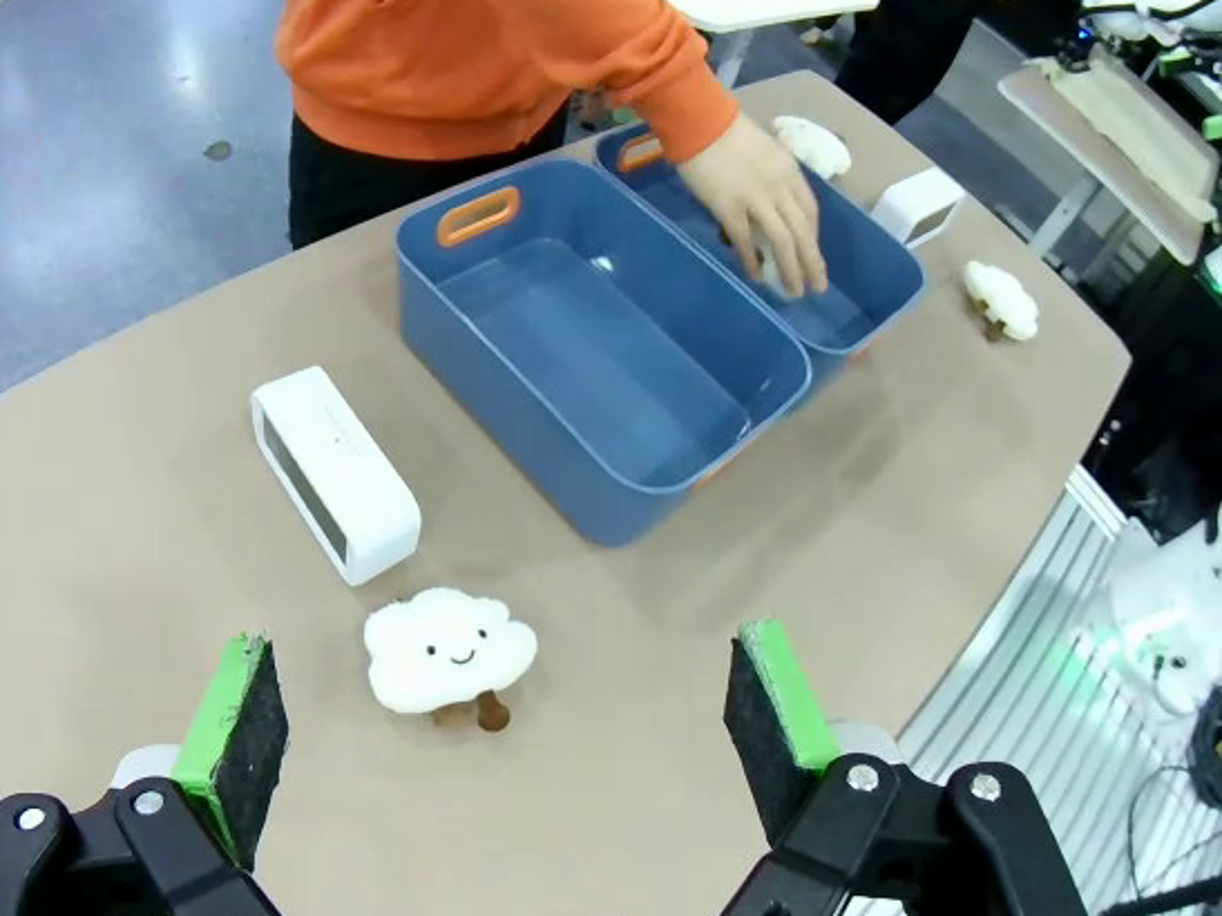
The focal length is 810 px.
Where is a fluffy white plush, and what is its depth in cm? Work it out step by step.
Location: (445, 646)
Edges: (370, 666), (526, 625)
Apparent size = sqrt((526 - 370)^2 + (666 - 625)^2) = 161 px
Physical size: about 9.6 cm
Depth = focal length * physical size / apparent size = 810 * 9.6 / 161 = 48.3 cm
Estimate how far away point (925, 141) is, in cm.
274.6
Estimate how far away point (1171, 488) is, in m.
1.584
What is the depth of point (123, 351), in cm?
57.2
